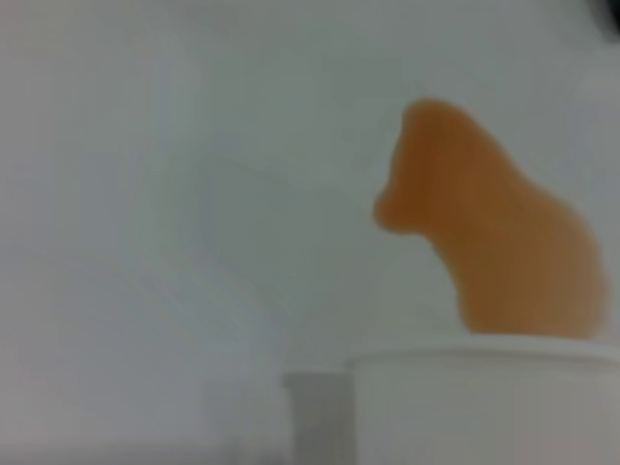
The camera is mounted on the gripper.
Input: Estimate depth: the point at (27, 341). In inches, please.
Output: 9.0
Input: Work out how far the point at (425, 201) is from the camera's viewpoint. In inches, please.
Output: 10.0
Input: Is the point at (591, 78) less than 6 inches out from the lens? True or false?
Output: False.
Input: Need depth of the point at (566, 310) from the camera. In inches, please.
Output: 9.6
Input: What's the range from the camera to the point at (62, 105) in inches?
Output: 10.1
Input: Depth estimate for the point at (231, 186), please. In inches, please.
Output: 9.9
